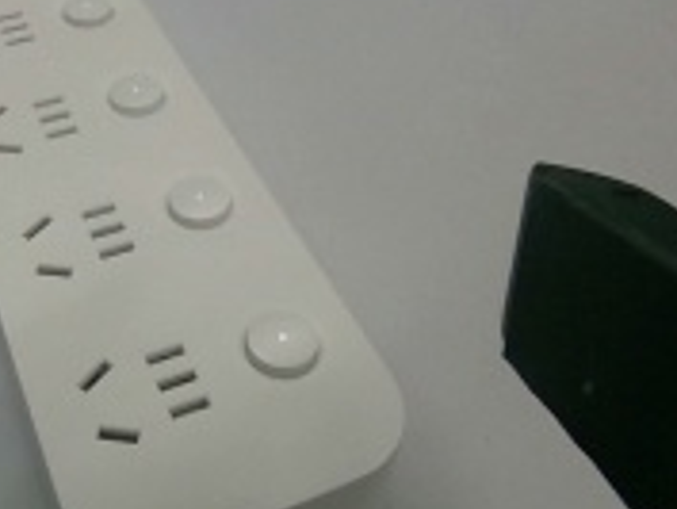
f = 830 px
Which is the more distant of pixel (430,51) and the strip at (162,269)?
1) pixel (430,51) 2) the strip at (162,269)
1
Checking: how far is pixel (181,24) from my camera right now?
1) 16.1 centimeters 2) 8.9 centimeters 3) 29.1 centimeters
3
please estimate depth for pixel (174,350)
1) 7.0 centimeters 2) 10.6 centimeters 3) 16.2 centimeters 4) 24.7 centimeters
3
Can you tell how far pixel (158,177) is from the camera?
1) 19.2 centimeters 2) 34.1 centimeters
1
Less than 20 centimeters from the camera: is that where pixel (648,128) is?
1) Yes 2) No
2
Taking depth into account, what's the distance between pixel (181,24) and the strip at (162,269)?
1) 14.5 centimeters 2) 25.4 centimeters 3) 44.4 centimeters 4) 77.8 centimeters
1
